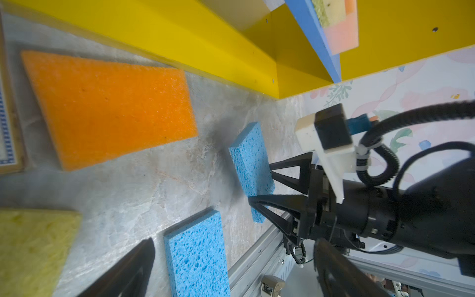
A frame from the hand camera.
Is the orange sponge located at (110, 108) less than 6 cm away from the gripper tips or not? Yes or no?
no
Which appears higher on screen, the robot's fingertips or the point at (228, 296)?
the robot's fingertips
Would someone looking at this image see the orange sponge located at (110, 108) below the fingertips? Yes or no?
no
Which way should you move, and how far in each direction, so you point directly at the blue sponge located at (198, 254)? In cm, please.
left 3.9 cm and down 9.4 cm
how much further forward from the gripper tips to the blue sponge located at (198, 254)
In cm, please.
about 6.0 cm
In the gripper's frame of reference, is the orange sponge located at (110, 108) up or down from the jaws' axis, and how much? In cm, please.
up 5.9 cm
